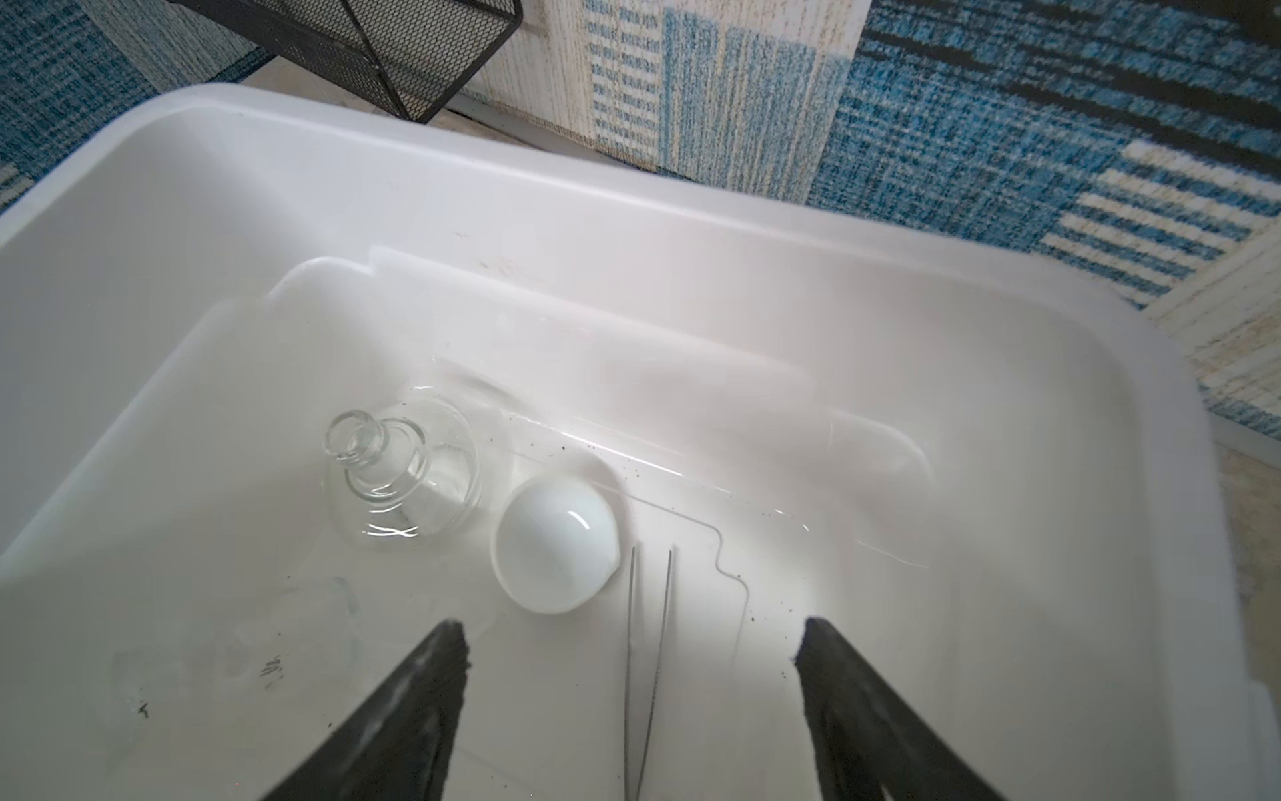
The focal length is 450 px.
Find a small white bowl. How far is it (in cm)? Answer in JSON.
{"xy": [554, 549], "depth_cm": 25.2}
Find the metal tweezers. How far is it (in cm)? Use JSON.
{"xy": [634, 546], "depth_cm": 25.1}
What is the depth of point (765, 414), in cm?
20.0
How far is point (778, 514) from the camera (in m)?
0.253
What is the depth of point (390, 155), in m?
0.163
